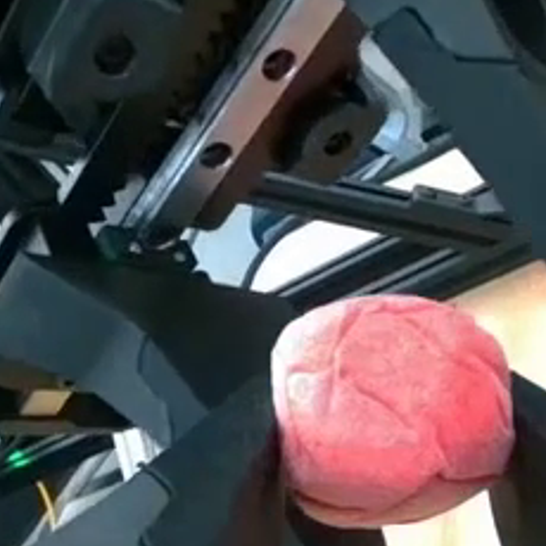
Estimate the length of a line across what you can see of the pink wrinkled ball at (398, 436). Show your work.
Physical span ≈ 2.7 cm
Edges: (382, 296), (408, 523)
Apparent span = √((408 - 382)² + (523 - 296)²) = 228 px
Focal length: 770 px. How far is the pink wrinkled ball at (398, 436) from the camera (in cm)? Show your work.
Distance = focal length × physical span / apparent span = 770 × 2.7 / 228 = 9.1 cm
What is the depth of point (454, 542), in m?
0.31
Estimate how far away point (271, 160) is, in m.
0.15
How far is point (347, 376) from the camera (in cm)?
8.7
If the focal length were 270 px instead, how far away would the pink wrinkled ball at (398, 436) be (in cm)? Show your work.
Distance = focal length × physical span / apparent span = 270 × 2.7 / 228 = 3.2 cm
